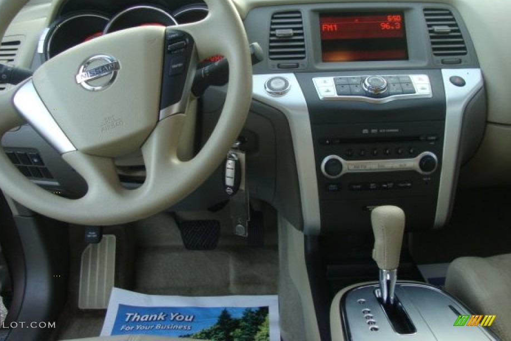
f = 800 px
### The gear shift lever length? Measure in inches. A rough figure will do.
5

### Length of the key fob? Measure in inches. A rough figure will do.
3

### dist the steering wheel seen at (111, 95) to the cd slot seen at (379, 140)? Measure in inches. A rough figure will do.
17

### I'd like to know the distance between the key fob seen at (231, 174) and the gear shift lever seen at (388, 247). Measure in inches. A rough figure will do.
10

